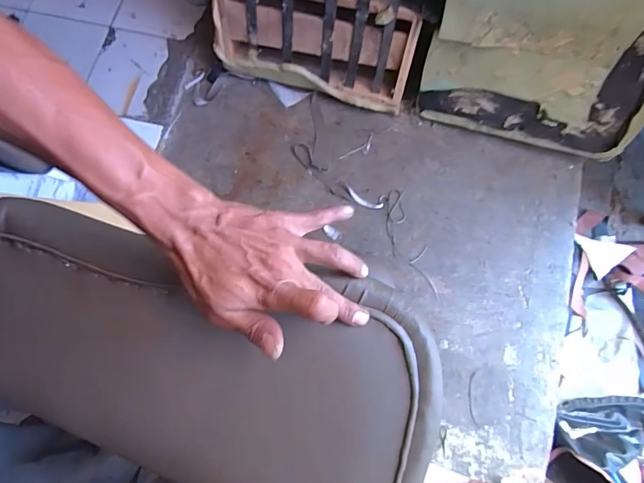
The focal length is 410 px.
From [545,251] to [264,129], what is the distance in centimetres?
86.5

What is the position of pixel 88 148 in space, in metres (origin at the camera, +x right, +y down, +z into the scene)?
(-0.164, -0.065, 0.287)

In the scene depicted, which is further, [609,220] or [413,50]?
[609,220]

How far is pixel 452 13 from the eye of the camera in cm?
97.6

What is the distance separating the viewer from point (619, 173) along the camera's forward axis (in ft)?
4.26

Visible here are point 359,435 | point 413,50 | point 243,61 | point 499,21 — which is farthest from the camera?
point 243,61

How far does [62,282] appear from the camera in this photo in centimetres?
40.5

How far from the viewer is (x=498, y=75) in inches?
41.29

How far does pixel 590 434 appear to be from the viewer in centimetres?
109.5

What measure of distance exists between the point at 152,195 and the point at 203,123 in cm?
101.2

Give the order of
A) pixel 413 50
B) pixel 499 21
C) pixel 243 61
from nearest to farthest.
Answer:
pixel 499 21, pixel 413 50, pixel 243 61

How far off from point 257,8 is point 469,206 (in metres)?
0.79

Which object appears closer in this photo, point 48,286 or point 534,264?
point 48,286

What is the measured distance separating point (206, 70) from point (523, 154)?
0.98 metres

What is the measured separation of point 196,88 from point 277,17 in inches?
13.21

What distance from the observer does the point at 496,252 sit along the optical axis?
3.686ft

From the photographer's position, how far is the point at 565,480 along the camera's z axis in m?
1.07

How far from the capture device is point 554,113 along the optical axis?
1.07 meters

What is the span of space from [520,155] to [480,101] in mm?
199

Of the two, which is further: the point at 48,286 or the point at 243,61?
the point at 243,61

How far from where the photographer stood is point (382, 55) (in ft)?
3.66

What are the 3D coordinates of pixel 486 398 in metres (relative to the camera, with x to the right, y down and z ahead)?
(0.407, 0.389, 1.035)

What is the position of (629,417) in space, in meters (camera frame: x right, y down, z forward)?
(0.814, 0.465, 1.104)
